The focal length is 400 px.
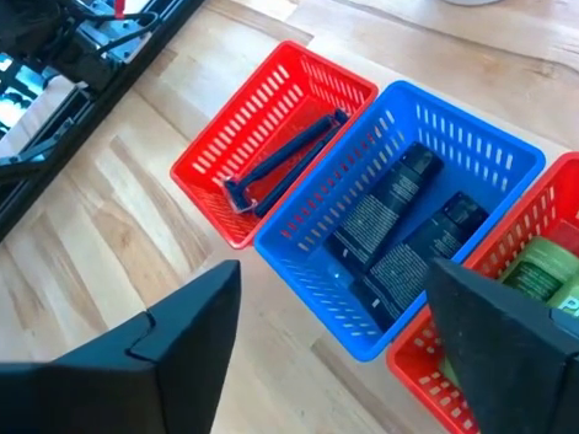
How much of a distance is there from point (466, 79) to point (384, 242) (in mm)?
154

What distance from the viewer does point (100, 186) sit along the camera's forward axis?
481 mm

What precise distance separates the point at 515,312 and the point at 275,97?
0.321 metres

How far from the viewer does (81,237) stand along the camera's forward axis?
46.0 centimetres

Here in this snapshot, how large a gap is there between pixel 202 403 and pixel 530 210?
0.204 m

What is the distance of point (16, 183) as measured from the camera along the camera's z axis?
0.527m

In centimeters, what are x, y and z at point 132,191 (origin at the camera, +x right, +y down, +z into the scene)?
(-17.4, -2.9, 45.0)

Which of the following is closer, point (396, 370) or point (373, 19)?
point (396, 370)

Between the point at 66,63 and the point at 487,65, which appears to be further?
the point at 66,63

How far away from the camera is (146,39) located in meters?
0.517

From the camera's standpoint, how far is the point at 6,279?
1.628 feet

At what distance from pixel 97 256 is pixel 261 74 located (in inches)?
10.30

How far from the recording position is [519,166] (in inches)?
8.87

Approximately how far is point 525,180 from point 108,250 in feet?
1.287

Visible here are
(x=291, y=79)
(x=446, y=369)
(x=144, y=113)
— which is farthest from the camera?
(x=144, y=113)

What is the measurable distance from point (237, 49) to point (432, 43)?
222 millimetres

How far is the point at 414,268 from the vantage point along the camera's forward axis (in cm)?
25.5

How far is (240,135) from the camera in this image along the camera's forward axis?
36.3cm

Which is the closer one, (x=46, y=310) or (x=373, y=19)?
(x=373, y=19)

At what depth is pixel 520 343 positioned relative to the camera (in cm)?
6.7

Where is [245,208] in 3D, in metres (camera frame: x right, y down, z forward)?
(-0.038, -0.008, 0.349)

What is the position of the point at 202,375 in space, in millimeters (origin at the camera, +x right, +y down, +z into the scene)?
(-17, 31, 78)

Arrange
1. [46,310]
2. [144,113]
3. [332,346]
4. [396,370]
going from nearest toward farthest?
1. [396,370]
2. [332,346]
3. [46,310]
4. [144,113]
